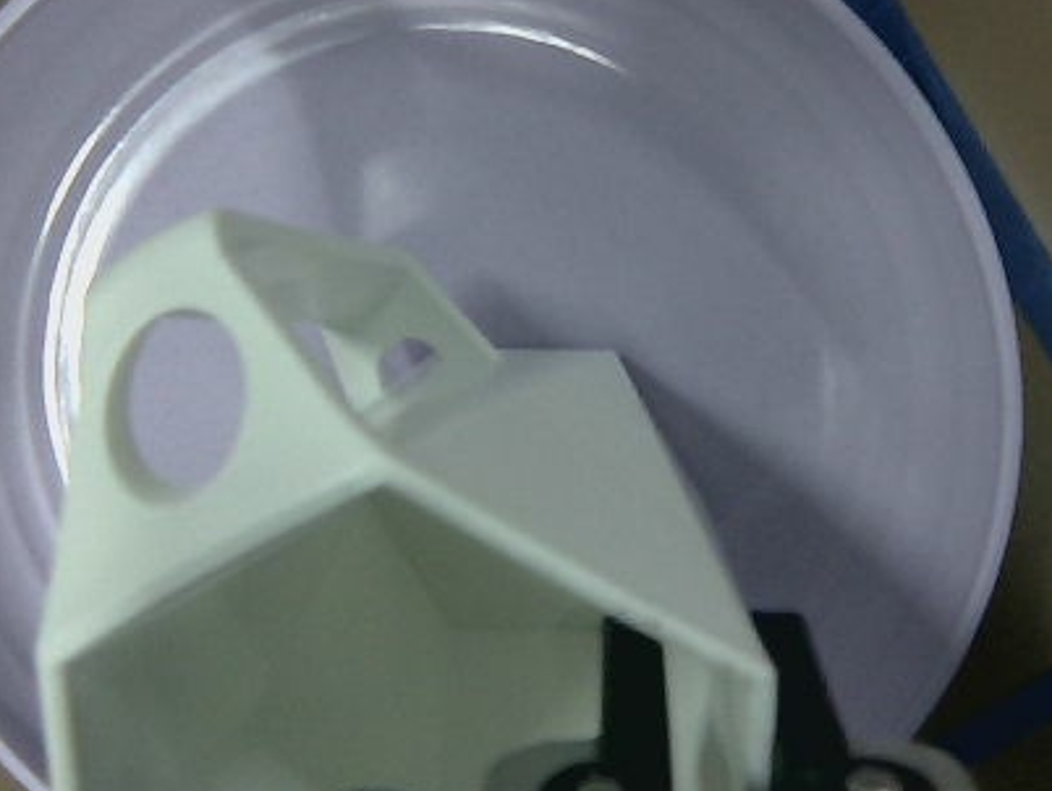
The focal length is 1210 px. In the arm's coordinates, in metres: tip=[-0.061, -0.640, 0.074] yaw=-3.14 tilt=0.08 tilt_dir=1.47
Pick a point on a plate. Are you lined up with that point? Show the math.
Plate: pixel (514, 64)
Where the gripper would land: (715, 675)
Offset right in the image ≈ -0.032 m
Offset up in the image ≈ 0.077 m
Image right, in the arm's axes = (cos(yaw), sin(yaw)) = (cos(-3.14), sin(-3.14)) = (-1.000, -0.002)
Image up, in the arm's axes = (-sin(yaw), cos(yaw)) = (0.002, -1.000)
Move = offset right * image right + offset up * image up = -0.032 * (-1.000, -0.002) + 0.077 * (0.002, -1.000) = (0.032, -0.077) m
Goal = tip + move = (-0.061, -0.640) + (0.032, -0.077) = (-0.029, -0.717) m
Length of the move = sqrt(0.032^2 + (-0.077)^2) = 0.083 m
Lined up (within 0.02 m)? 0.083 >= 0.02, so no
